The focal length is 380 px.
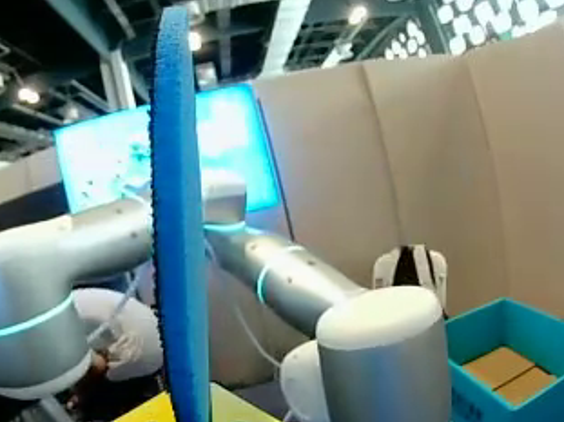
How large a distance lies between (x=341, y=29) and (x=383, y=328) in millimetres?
6997

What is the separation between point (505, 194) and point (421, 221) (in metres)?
0.668

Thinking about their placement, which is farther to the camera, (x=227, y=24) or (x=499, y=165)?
(x=227, y=24)

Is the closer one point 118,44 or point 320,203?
point 320,203

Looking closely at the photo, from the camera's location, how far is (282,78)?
210.7 centimetres

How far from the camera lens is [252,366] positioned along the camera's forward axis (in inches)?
86.51

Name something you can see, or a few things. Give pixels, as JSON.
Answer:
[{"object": "insole", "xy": [178, 218]}]

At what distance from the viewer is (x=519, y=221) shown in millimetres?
2173

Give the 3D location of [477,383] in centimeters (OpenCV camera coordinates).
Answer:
(35.9, 28.1, 55.7)

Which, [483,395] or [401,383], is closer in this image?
[401,383]

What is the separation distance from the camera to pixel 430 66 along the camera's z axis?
2173 millimetres

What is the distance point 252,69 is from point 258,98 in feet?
15.437

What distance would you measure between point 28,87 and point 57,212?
3.770 metres

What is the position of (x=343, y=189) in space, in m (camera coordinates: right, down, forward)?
(0.356, -0.127, 2.180)

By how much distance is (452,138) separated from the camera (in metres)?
2.218

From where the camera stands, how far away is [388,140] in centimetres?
218.0

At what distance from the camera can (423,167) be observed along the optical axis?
221.1cm

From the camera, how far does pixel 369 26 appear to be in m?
6.089
